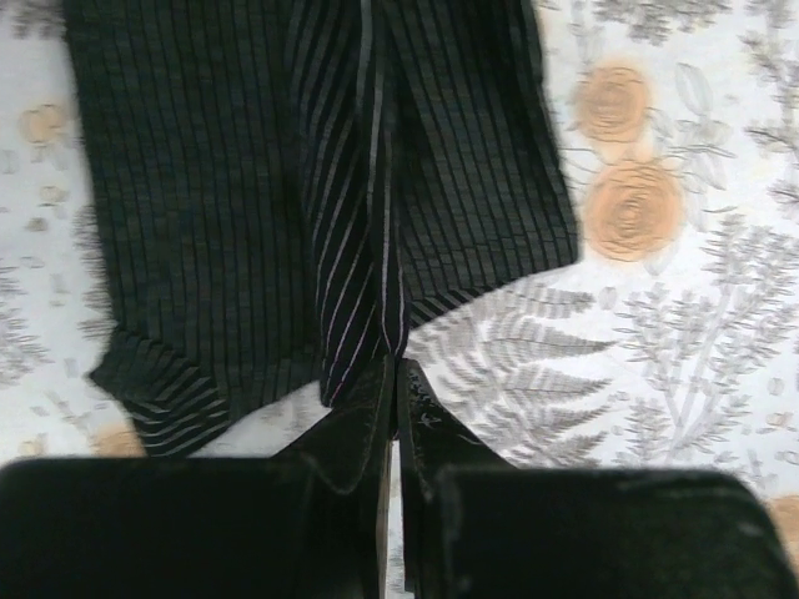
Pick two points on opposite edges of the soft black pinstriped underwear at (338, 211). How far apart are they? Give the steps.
True span ≈ 18.1 cm
Endpoints: (99, 229), (566, 195)
Span in pixels = √((566 - 99)² + (229 - 195)²) = 468 px
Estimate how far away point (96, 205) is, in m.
0.204
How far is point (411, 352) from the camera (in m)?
0.227
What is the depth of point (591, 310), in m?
0.223
